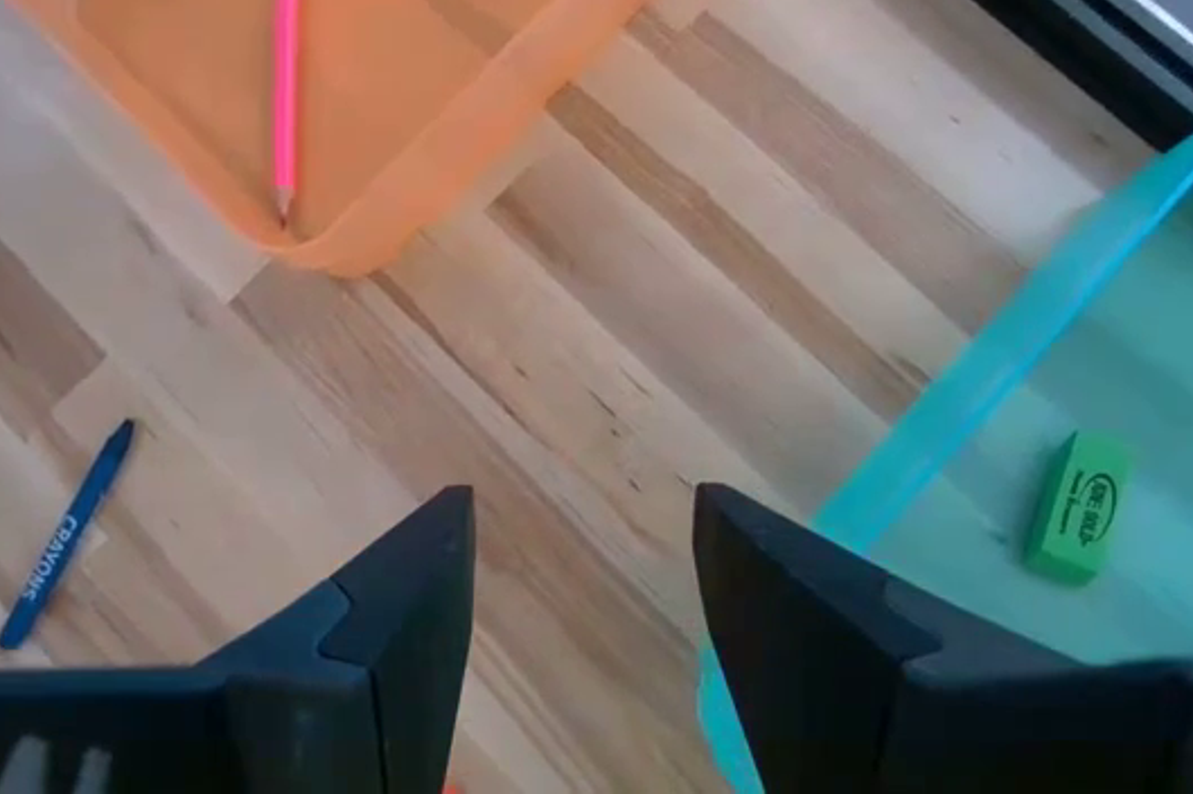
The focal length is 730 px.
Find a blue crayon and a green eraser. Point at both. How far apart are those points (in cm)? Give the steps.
Blue crayon: pixel (68, 535), depth: about 25.8 cm
Green eraser: pixel (1076, 506), depth: about 24.2 cm
Difference in the image plane: about 34.8 cm
Depth difference = 25.8 - 24.2 = 1.6 cm
Straight-line distance = sqrt(difference in the image plane^2 + depth difference^2) = sqrt(34.8^2 + 1.6^2) = 34.8 cm
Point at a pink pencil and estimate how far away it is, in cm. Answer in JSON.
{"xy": [283, 95], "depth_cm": 26.9}
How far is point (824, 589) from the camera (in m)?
0.072
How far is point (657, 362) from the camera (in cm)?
26.2
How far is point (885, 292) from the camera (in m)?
0.261
